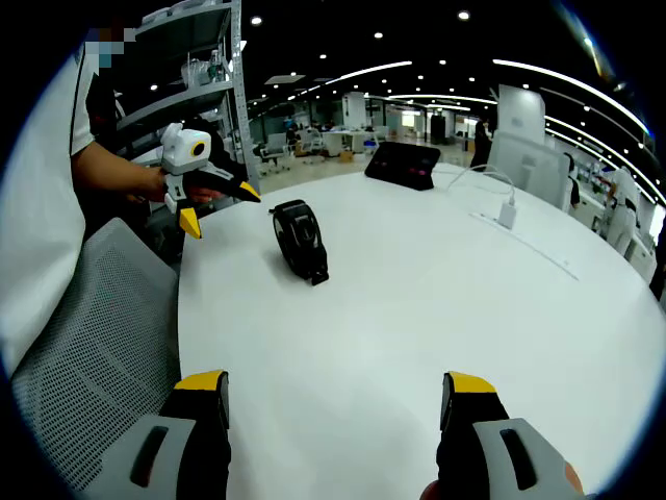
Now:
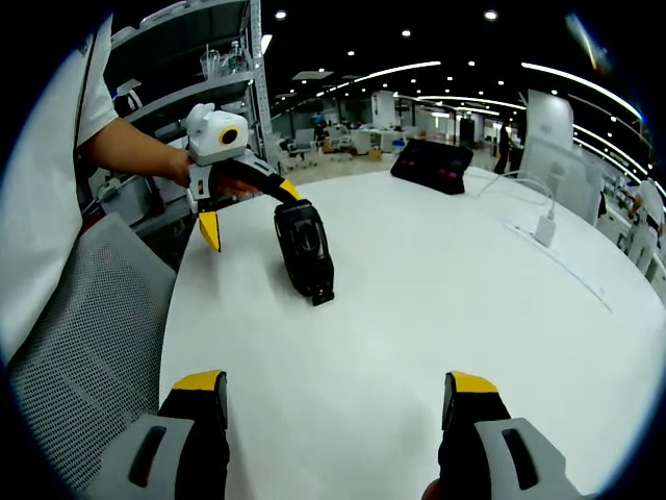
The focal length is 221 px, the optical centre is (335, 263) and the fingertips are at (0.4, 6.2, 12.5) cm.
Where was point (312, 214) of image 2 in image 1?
[308, 211]
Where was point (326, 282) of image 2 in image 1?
[321, 266]
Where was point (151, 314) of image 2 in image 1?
[159, 313]
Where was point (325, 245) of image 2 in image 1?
[319, 236]
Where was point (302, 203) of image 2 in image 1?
[297, 203]
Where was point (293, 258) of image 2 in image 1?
[294, 248]
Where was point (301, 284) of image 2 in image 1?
[300, 270]
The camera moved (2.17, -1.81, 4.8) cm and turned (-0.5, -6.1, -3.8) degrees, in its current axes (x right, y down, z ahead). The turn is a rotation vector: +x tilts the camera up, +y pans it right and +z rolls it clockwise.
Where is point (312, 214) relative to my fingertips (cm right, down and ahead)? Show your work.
In image 1: (308, 211)
Lens distortion: small
Corrected for the turn = (308, 211) rotated by (0.5, 6.1, 3.8) degrees = (335, 208)
Parallax in x = 335 - 312 = 23 px
Pixels from centre = 335 - 335 = 0 px
Depth = (focal length · move right - pixels from centre · move ahead) / parallax = (221 · 2.17 - 0 · 4.8) / 23 = (479.57 - 0) / 23 = 479.57 / 23 = 20.9 cm
Right of the camera ≈ -2.2 cm
Down from the camera ≈ -4.8 cm
Offset = (right, down, depth) - fingertips = (-2.2, -4.8, 20.9) - (0.4, 6.2, 12.5) = (-2.6, -11.0, 8.4) cm
Would the fingertips close on that exact spot? no
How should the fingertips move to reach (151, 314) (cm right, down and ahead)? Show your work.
In image 1: (159, 313)
Lens distortion: too large to triangulate
Estimated depth ≈ 21.6 cm
Right of the camera ≈ -24.9 cm
Down from the camera ≈ 6.8 cm
Offset = (right, down, depth) - fingertips = (-24.9, 6.8, 21.6) - (0.4, 6.2, 12.5) = (-25.3, 0.6, 9.1) cm
Would the fingertips close on that exact spot? no
